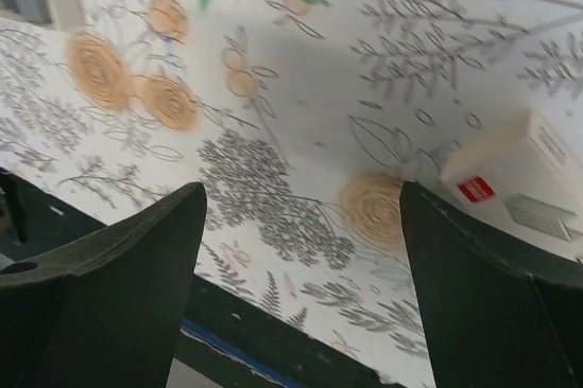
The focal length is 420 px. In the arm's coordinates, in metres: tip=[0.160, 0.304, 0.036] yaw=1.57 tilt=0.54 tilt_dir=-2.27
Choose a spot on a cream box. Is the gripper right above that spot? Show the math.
Cream box: pixel (524, 181)
Going straight down, the gripper lands at: (326, 160)
Offset right in the image ≈ 0.068 m
Offset up in the image ≈ 0.020 m (measured parallel to the ground, though from here the point appears below the landing spot)
Image right, in the arm's axes = (cos(yaw), sin(yaw)) = (cos(1.57), sin(1.57)) = (0.001, 1.000)
Image up, in the arm's axes = (-sin(yaw), cos(yaw)) = (-1.000, 0.001)
Move = offset right × image right + offset up × image up = 0.068 × (0.001, 1.000) + 0.020 × (-1.000, 0.001) = (-0.020, 0.068) m
Target = tip + move = (0.160, 0.304) + (-0.020, 0.068) = (0.140, 0.372) m
Distance to move = √((-0.020)² + 0.068²) = 0.071 m
Lined up (within 0.02 m)? 0.071 ≥ 0.02, so no
